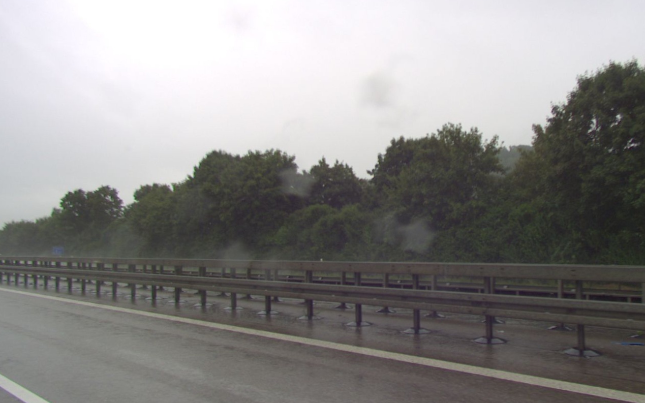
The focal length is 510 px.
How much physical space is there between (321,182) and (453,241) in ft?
69.6

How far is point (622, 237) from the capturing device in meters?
25.8

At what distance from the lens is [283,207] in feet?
163

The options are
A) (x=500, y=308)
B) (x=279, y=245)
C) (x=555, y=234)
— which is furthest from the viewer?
(x=279, y=245)

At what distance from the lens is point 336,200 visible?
168ft

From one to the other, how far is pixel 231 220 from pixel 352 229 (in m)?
13.8

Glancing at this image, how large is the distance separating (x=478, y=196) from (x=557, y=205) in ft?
18.9

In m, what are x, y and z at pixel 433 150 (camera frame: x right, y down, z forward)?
(8.29, -3.69, 37.36)

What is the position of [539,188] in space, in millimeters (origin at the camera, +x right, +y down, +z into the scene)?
(15470, -907, 35192)

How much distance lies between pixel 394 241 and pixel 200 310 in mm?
25831

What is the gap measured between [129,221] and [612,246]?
6021cm

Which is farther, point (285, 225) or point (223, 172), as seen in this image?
point (223, 172)

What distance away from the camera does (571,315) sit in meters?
6.00

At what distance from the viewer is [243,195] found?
49203 mm

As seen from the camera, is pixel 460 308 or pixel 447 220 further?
pixel 447 220

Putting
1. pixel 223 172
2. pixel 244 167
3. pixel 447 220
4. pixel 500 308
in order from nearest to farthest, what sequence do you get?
pixel 500 308
pixel 447 220
pixel 244 167
pixel 223 172

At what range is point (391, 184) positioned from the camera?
37.5m

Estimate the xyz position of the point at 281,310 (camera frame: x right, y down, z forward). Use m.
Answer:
(-0.95, 2.48, 11.88)

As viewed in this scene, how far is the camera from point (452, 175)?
33684 millimetres

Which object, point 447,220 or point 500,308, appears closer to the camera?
point 500,308

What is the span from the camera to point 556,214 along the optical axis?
29.5 m

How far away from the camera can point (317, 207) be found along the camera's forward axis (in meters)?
51.4

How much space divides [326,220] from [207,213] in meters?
18.1
